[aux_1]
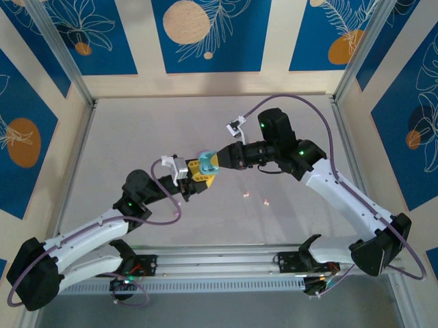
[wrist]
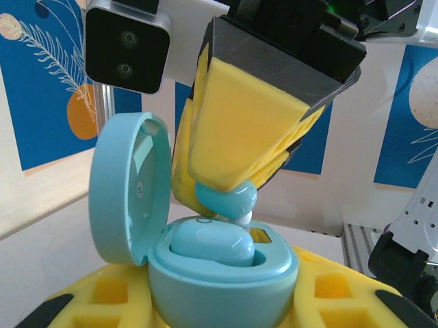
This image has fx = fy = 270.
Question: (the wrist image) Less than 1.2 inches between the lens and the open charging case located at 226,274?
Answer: no

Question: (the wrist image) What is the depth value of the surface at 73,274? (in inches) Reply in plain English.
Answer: About 19.3 inches from the camera.

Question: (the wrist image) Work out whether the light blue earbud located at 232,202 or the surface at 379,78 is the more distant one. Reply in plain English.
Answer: The surface at 379,78 is further.

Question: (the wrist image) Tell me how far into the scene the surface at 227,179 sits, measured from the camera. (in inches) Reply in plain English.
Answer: That's 3.1 inches.

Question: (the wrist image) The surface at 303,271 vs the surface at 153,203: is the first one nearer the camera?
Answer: yes

